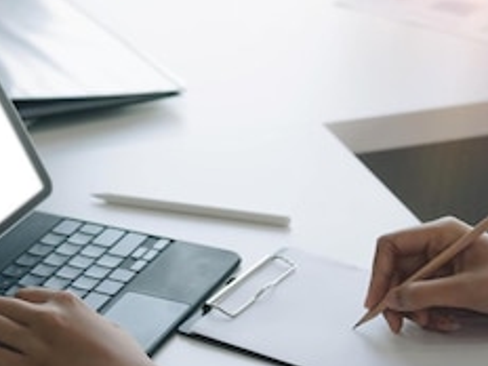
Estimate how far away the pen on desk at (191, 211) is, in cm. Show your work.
Endpoints: (91, 195), (291, 222)
Real span: about 18.7 cm
Span in the image = sqrt((291 - 91)^2 + (222 - 195)^2) = 202 px
Focal length: about 1620 px
Depth = focal length * real span / span in the image = 1620 * 18.7 / 202 = 150.0 cm
